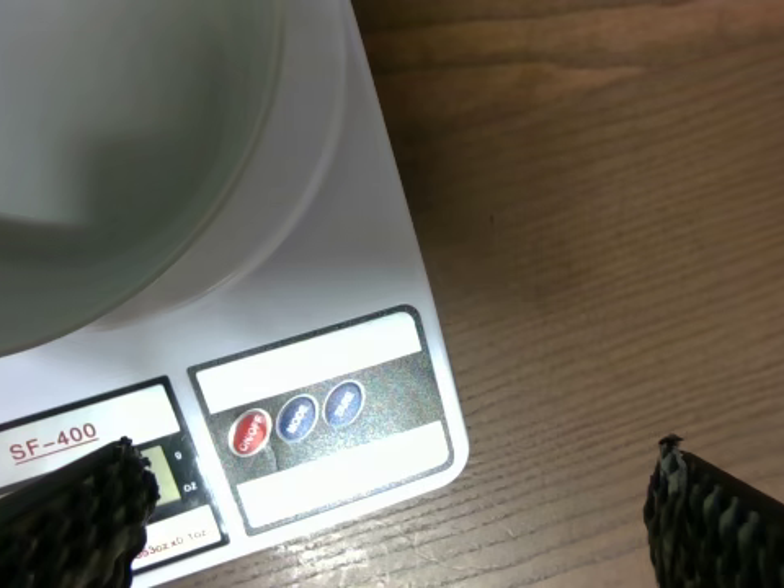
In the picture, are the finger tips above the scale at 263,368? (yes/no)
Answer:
No.
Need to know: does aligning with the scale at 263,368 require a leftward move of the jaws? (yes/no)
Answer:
Yes.
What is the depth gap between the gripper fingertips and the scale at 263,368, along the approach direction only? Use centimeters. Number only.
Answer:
5.7
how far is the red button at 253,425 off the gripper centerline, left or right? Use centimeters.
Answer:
4.3 left
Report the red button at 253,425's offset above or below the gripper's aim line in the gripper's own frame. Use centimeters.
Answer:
3.1 down
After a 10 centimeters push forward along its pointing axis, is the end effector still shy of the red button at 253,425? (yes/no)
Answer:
No.
